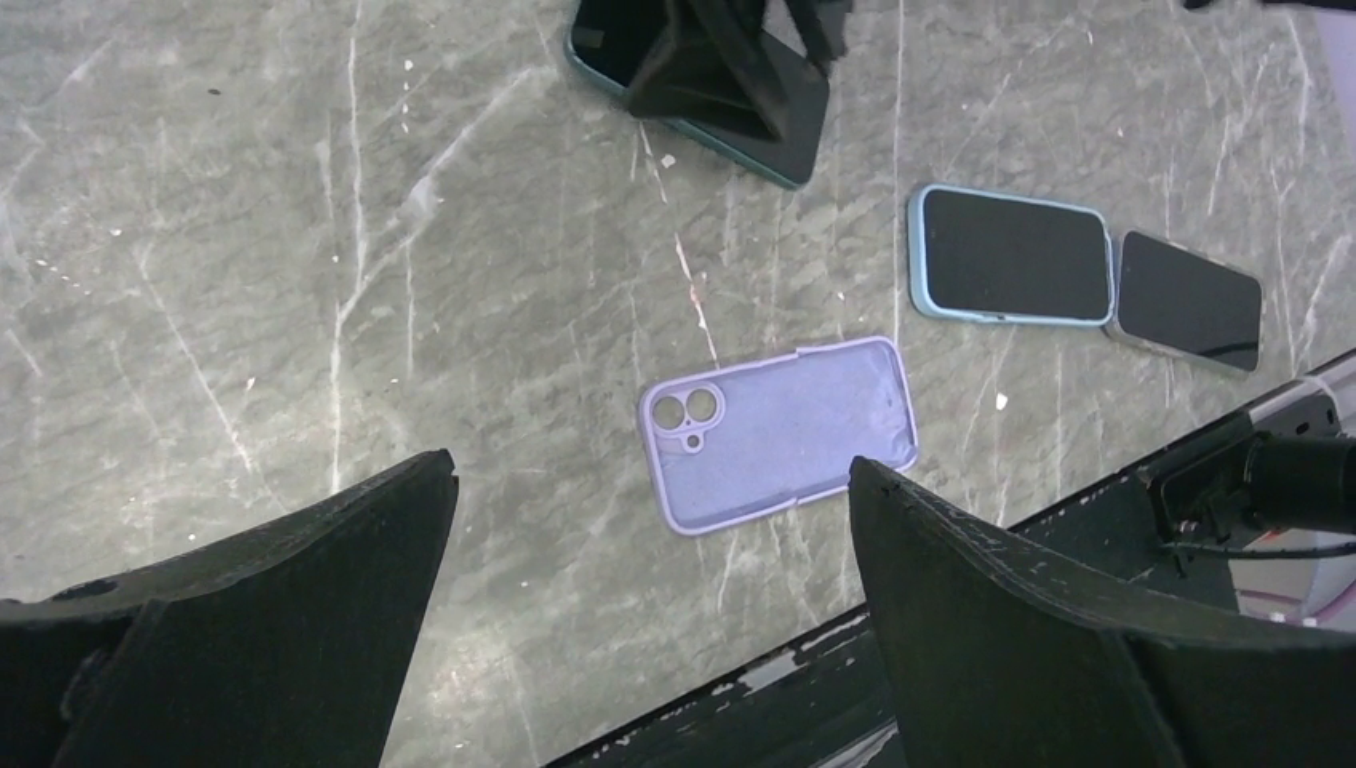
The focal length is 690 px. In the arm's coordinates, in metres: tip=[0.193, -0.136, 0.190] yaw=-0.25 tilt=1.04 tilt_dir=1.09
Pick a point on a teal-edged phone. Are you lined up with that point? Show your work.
Teal-edged phone: at (624, 32)
Spot straight below the gripper: (522, 466)
Gap right in the picture ≈ 0.035 m
Gap up in the picture ≈ 0.202 m
Picture right, in the arm's axes = (cos(yaw), sin(yaw)) = (cos(-0.25), sin(-0.25)) = (0.969, -0.247)
Picture up, in the arm's axes = (-sin(yaw), cos(yaw)) = (0.247, 0.969)
Move = gap right · picture right + gap up · picture up = 0.035 · (0.969, -0.247) + 0.202 · (0.247, 0.969) = (0.084, 0.187) m
Target = tip + move = (0.193, -0.136) + (0.084, 0.187) = (0.277, 0.051) m
Length of the move = √(0.084² + 0.187²) = 0.205 m
Lined up (within 0.02 m)? 0.205 ≥ 0.02, so no
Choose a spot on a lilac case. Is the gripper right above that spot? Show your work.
Lilac case: at (755, 432)
Spot straight below the gripper: (522, 466)
Gap right in the picture ≈ 0.117 m
Gap up in the picture ≈ 0.019 m
Picture right, in the arm's axes = (cos(yaw), sin(yaw)) = (cos(-0.25), sin(-0.25)) = (0.969, -0.247)
Picture up, in the arm's axes = (-sin(yaw), cos(yaw)) = (0.247, 0.969)
Move = gap right · picture right + gap up · picture up = 0.117 · (0.969, -0.247) + 0.019 · (0.247, 0.969) = (0.118, -0.010) m
Target = tip + move = (0.193, -0.136) + (0.118, -0.010) = (0.311, -0.146) m
Length of the move = √(0.118² + (-0.010)²) = 0.118 m
Lined up (within 0.02 m)? 0.118 ≥ 0.02, so no
